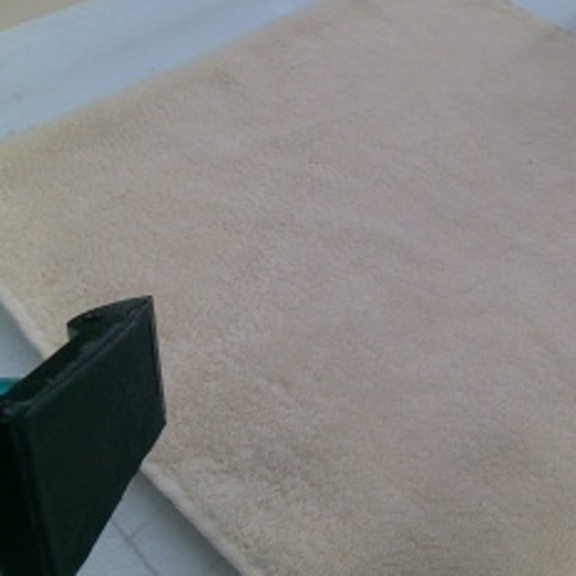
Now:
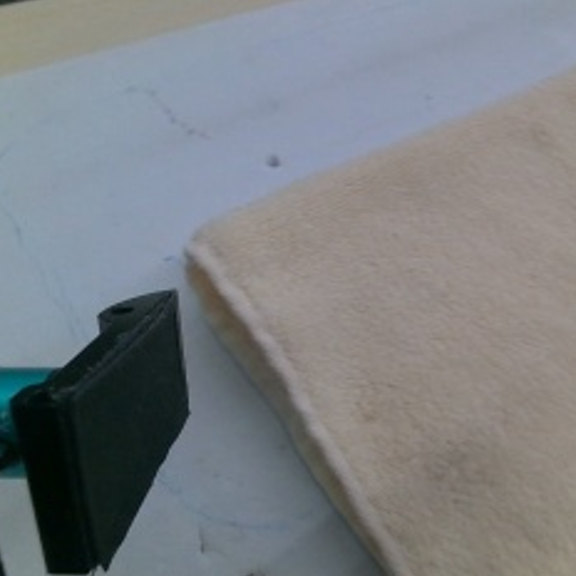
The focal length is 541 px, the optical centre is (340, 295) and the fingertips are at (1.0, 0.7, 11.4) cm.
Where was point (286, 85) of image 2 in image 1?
[30, 79]
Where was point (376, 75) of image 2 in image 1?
[105, 59]
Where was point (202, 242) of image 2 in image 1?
out of view
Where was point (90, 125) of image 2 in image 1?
out of view
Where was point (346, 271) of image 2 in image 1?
[46, 194]
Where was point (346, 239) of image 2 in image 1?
[43, 171]
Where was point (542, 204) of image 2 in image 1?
[217, 124]
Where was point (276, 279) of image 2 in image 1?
out of view
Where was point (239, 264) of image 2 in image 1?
out of view
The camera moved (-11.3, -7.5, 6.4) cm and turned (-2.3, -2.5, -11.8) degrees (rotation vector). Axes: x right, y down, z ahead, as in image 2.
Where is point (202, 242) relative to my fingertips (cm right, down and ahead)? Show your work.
Match in image 1: out of view, so can't triangulate
Depth ≈ 17.4 cm
Right of the camera = (x − centre x) × depth / focal length = (202 − 340) × 17.4 / 541 = -4.4 cm
Down from the camera = (y − centre y) × depth / focal length = (242 − 295) × 17.4 / 541 = -1.7 cm
From the fingertips = (right, down, depth) − fingertips = (-4.4, -1.7, 17.4) − (1.0, 0.7, 11.4) = (-5.4, -2.4, 6.0) cm
Is that point where the fingertips would close? no
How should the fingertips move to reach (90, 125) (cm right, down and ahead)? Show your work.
Match in image 1: out of view, so can't triangulate
Depth ≈ 20.8 cm
Right of the camera = (x − centre x) × depth / focal length = (90 − 340) × 20.8 / 541 = -9.6 cm
Down from the camera = (y − centre y) × depth / focal length = (125 − 295) × 20.8 / 541 = -6.5 cm
From the fingertips = (right, down, depth) − fingertips = (-9.6, -6.5, 20.8) − (1.0, 0.7, 11.4) = (-10.6, -7.2, 9.4) cm
Is that point where the fingertips would close? no
